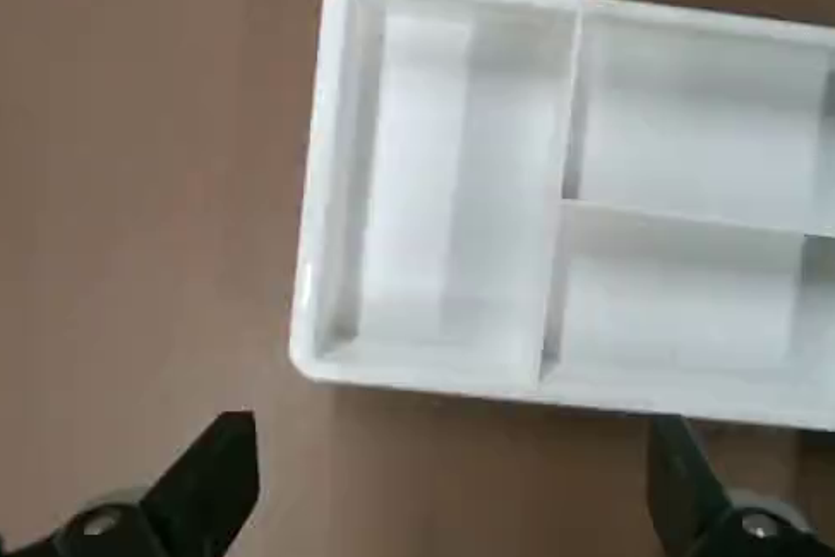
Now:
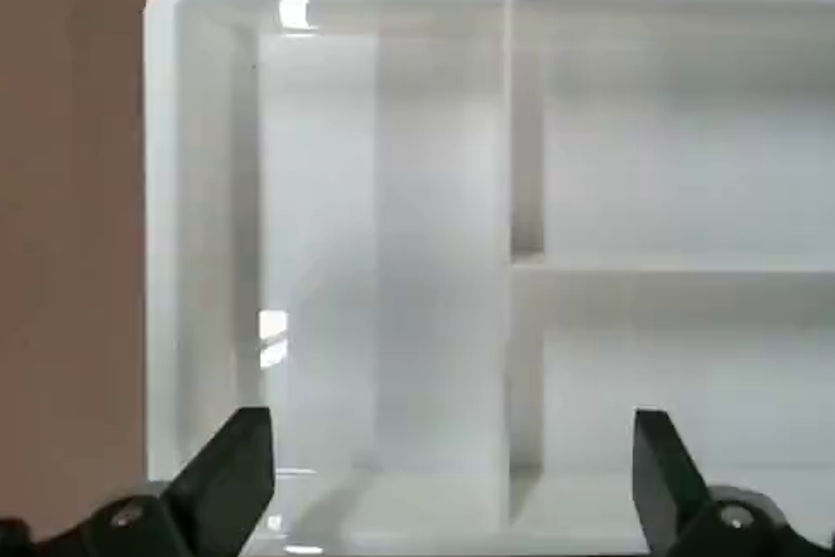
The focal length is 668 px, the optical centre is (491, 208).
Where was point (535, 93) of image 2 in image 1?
[587, 80]
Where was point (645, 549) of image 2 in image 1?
[632, 407]
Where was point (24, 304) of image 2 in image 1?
[190, 196]
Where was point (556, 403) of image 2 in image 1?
[576, 308]
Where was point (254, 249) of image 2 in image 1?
[368, 173]
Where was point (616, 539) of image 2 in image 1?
[611, 400]
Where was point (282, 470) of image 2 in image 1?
[372, 336]
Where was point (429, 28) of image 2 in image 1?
[516, 24]
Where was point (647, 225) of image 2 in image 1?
[656, 186]
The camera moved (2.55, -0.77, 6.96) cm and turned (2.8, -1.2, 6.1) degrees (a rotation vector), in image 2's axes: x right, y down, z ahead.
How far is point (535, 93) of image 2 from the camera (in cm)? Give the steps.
In image 1: (587, 80)
Lens distortion: small
With the camera's turn undone = (587, 80) rotated by (-2.8, 1.2, -6.1) degrees = (588, 103)
Shift in x = 588 − 535 = 53 px
Pixels from centre = 588 − 491 = 97 px
Depth = (focal length × move right − pixels from centre × move ahead) ÷ shift = (668 × 2.55 − 97 × 6.96) ÷ 53 = (1703.4 − 675.12) ÷ 53 = 1028.28 ÷ 53 = 19.4 cm
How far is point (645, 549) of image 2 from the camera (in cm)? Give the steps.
In image 1: (632, 407)
Lens distortion: small
With the camera's turn undone = (632, 407) rotated by (-2.8, 1.2, -6.1) degrees = (672, 427)
Shift in y = 427 − 549 = -122 px
Pixels from centre = 427 − 208 = 219 px
Depth = (focal length × move down − pixels from centre × move ahead) ÷ shift = (668 × (-0.77) − 219 × 6.96) ÷ (-122) = (-514.36 − 1524.24) ÷ (-122) = -2038.6 ÷ (-122) = 16.7 cm
